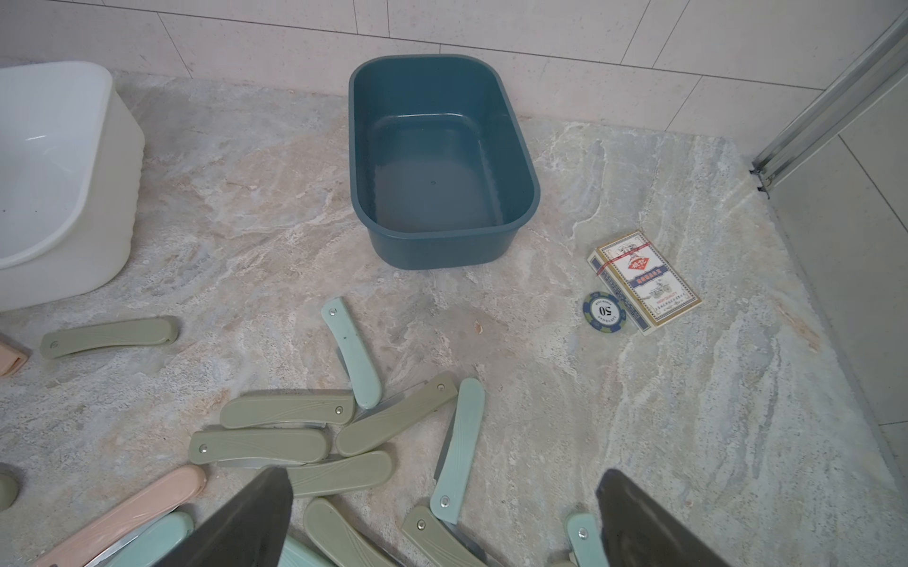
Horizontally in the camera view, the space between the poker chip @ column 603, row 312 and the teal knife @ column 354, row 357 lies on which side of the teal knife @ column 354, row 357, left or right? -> right
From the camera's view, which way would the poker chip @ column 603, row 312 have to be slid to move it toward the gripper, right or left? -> left
